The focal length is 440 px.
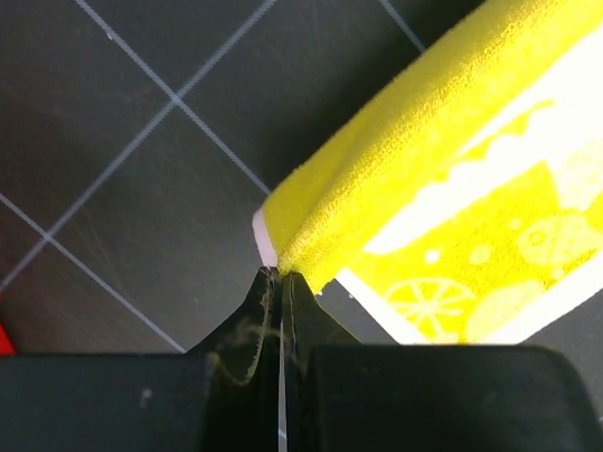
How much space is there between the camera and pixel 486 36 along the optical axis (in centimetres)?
13.8

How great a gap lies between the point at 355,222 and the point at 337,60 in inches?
4.09

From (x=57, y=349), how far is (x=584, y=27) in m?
0.296

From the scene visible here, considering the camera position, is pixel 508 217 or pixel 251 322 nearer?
pixel 251 322

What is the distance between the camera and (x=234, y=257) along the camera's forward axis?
0.799 feet

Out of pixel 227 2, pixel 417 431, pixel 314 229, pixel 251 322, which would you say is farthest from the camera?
pixel 227 2

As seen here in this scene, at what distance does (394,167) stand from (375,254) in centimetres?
10.1

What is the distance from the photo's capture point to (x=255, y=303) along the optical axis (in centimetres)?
10.8

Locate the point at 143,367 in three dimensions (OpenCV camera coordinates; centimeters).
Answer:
(-1.2, 1.1, 3.3)

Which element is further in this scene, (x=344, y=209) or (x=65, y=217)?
(x=65, y=217)

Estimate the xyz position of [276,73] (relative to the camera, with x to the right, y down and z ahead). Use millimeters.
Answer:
(-12, -75, 215)

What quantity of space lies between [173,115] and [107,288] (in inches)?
4.12

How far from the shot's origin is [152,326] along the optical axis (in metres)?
0.254

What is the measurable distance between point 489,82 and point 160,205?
16.7 cm

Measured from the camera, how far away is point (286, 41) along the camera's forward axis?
211mm

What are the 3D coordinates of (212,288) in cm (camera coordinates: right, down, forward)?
(-5.1, 3.5, 24.8)

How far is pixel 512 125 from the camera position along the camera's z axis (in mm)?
221

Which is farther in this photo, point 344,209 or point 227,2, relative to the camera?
point 227,2

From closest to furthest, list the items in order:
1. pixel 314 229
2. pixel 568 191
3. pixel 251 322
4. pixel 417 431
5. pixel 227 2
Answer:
pixel 417 431
pixel 251 322
pixel 314 229
pixel 227 2
pixel 568 191

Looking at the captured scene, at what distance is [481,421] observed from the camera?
0.031 metres

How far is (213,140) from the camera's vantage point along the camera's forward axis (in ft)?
0.734

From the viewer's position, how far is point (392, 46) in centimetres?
21.4

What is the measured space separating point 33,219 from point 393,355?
25.0cm
